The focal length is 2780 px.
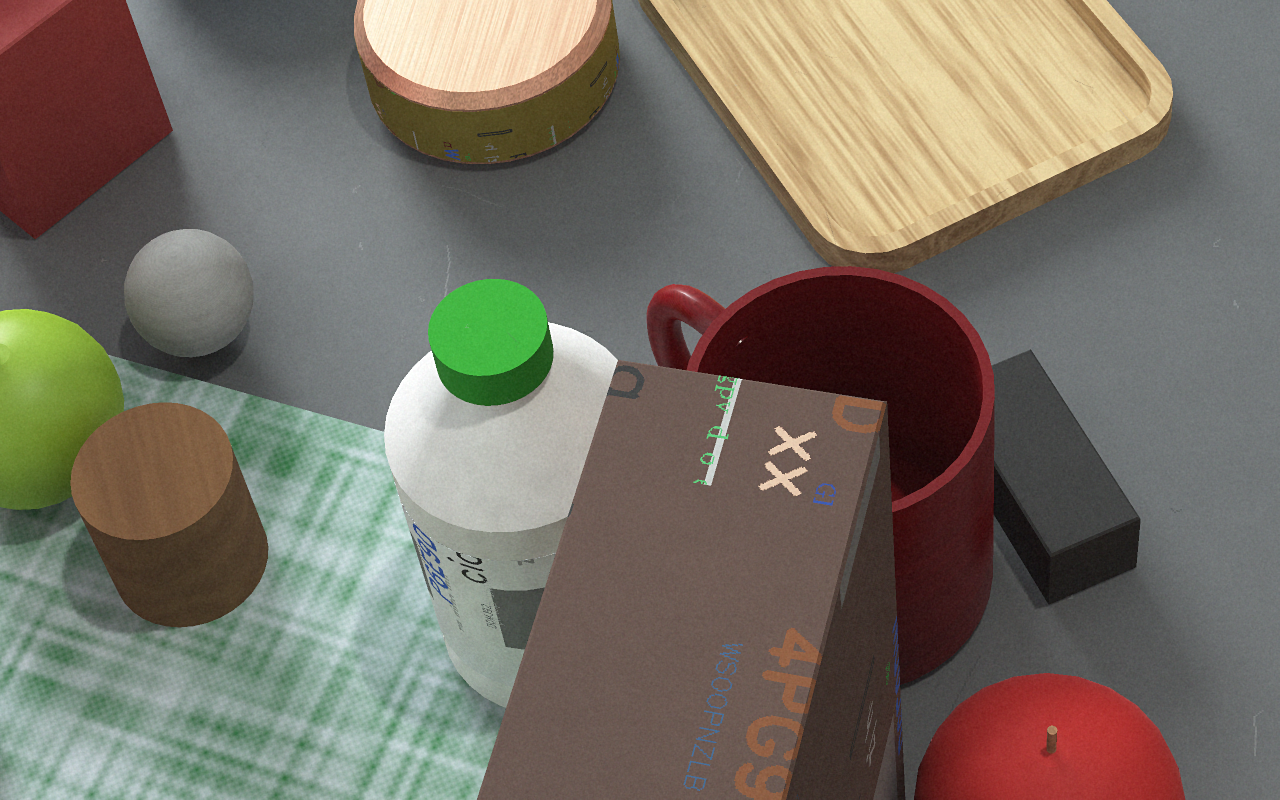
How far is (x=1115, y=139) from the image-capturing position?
0.875 metres

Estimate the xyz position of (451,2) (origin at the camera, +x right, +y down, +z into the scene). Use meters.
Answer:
(-0.061, -0.130, 0.906)

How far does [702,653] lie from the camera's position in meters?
0.568

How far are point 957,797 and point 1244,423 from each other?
0.182 meters

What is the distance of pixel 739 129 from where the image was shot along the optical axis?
0.897m

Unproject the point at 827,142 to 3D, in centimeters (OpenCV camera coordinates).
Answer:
(6.1, -8.3, 89.8)

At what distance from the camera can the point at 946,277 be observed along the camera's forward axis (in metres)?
0.866

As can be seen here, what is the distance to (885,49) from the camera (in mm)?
918

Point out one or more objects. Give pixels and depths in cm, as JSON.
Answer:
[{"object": "bottle", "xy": [493, 465], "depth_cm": 70.2}, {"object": "ball", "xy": [188, 292], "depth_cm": 84.3}]

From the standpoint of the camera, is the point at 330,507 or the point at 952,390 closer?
the point at 952,390

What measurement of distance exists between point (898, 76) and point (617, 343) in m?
0.136

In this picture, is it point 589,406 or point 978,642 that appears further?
point 978,642

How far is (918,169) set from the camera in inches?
34.95

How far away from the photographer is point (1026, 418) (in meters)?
0.800

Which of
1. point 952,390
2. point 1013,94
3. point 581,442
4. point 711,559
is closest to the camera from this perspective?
point 711,559

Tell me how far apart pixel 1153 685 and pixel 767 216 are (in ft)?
0.670

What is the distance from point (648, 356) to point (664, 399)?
0.255 metres

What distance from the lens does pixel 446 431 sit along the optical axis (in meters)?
0.705
